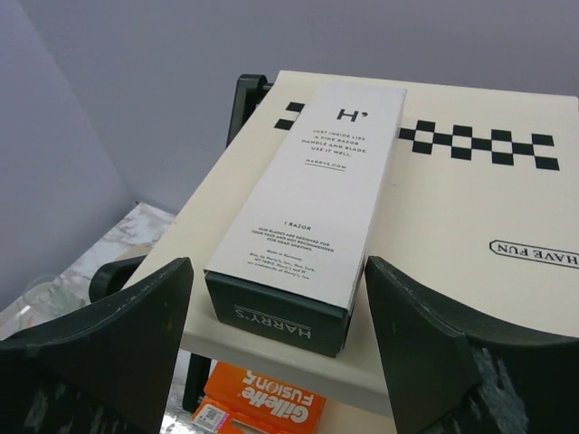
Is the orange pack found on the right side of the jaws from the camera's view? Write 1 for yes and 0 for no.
0
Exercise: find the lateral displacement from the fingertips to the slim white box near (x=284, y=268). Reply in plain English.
Measured sideways from the fingers, the position of the slim white box is 3 millimetres to the right.
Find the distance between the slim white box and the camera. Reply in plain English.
The slim white box sits 133 millimetres from the camera.
